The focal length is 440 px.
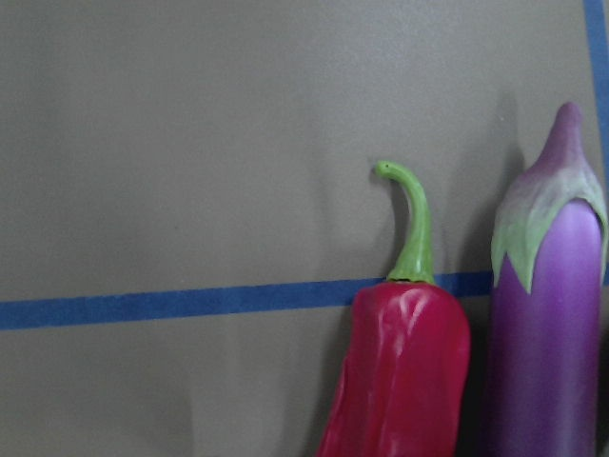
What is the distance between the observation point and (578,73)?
0.636 ft

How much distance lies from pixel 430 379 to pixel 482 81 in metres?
0.125

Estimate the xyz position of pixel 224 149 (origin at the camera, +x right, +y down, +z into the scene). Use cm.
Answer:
(-3.1, -3.1, 17.0)

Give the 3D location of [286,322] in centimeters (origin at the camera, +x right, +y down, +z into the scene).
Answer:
(-0.7, 3.5, 17.0)

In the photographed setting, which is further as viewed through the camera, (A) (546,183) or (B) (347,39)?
(B) (347,39)

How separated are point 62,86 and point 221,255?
8.6 cm

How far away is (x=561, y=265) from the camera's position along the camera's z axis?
5.78 inches

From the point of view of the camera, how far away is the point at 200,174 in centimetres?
16.8

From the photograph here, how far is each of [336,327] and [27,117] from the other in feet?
0.455

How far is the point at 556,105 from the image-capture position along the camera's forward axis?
7.54 inches

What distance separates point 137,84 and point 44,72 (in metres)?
0.033

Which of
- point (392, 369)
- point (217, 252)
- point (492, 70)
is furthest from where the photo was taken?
point (492, 70)

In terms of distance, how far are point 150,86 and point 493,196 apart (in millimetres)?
144

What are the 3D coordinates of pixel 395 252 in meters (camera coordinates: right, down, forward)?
(0.037, 0.009, 0.178)

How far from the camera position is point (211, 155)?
0.169 m

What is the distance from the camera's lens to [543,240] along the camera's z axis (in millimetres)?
149

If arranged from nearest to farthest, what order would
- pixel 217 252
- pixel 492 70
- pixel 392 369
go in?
pixel 392 369 < pixel 217 252 < pixel 492 70

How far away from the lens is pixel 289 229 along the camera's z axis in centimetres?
17.2

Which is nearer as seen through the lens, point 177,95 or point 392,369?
point 392,369

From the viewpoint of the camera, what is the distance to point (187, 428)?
0.163 meters

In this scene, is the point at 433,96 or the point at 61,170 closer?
the point at 61,170

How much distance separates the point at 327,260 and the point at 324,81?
0.072 meters

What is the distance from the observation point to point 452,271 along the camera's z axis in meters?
0.181
